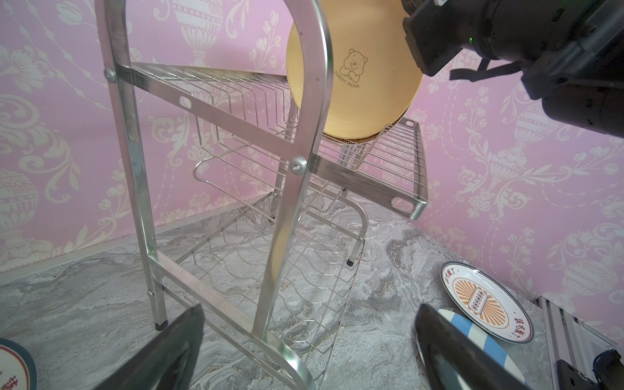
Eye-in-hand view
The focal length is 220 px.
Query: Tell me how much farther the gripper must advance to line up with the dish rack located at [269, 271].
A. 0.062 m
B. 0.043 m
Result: A
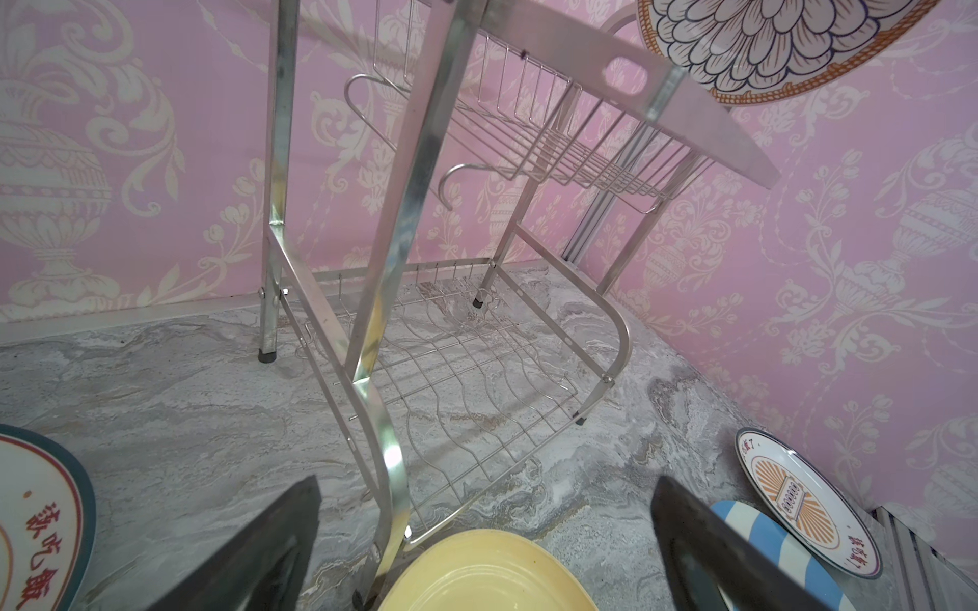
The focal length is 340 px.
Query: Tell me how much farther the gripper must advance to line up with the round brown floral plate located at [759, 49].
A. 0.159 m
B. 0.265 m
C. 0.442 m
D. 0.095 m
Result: B
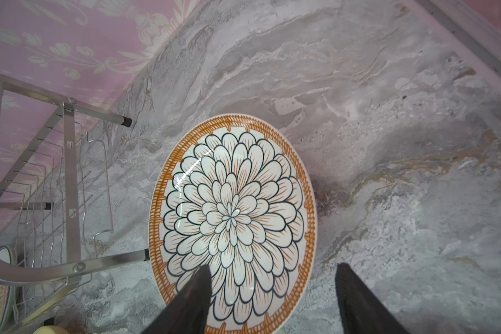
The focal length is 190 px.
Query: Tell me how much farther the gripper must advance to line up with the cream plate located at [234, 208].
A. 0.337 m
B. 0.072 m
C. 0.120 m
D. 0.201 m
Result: C
